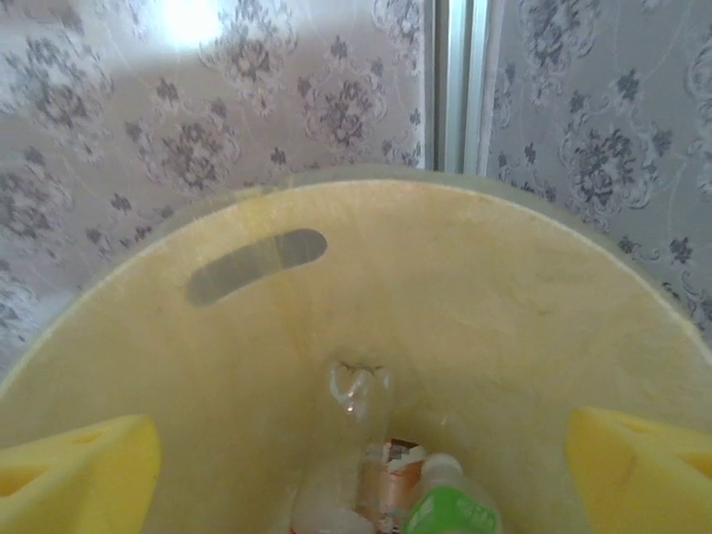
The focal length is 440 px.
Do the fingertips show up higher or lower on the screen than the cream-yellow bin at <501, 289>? Lower.
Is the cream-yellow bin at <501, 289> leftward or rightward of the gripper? Right.
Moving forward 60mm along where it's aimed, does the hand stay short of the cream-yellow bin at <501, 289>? Yes.
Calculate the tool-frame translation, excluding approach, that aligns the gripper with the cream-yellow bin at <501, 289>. Right by 80mm, then down by 44mm.
